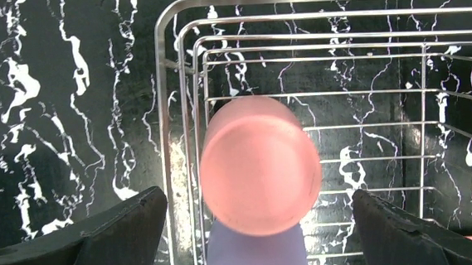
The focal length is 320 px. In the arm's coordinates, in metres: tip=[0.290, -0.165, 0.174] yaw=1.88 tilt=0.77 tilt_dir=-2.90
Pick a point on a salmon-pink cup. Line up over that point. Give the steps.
Salmon-pink cup: at (260, 166)
Going straight down, the gripper lands at: (259, 191)
Error right in the image ≈ 0.000 m
Error up in the image ≈ 0.011 m
Image right, in the arm's axes = (cos(yaw), sin(yaw)) = (cos(1.88), sin(1.88)) = (-0.304, 0.953)
Image up, in the arm's axes = (-sin(yaw), cos(yaw)) = (-0.953, -0.304)
Move = error right × image right + error up × image up = 0.000 × (-0.304, 0.953) + 0.011 × (-0.953, -0.304) = (-0.010, -0.003) m
Goal = tip + move = (0.290, -0.165) + (-0.010, -0.003) = (0.280, -0.168) m
Length of the move = √((-0.010)² + (-0.003)²) = 0.010 m
Lined up already (within 0.02 m)? 0.010 < 0.02, so yes
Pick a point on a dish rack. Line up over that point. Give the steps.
Dish rack: at (402, 80)
Going straight down, the gripper lands at: (259, 191)
Error right in the image ≈ 0.146 m
Error up in the image ≈ 0.075 m
Image right, in the arm's axes = (cos(yaw), sin(yaw)) = (cos(1.88), sin(1.88)) = (-0.304, 0.953)
Image up, in the arm's axes = (-sin(yaw), cos(yaw)) = (-0.953, -0.304)
Move = error right × image right + error up × image up = 0.146 × (-0.304, 0.953) + 0.075 × (-0.953, -0.304) = (-0.116, 0.116) m
Goal = tip + move = (0.290, -0.165) + (-0.116, 0.116) = (0.174, -0.049) m
Length of the move = √((-0.116)² + 0.116²) = 0.164 m
Lined up already (within 0.02 m)? 0.164 ≥ 0.02, so no
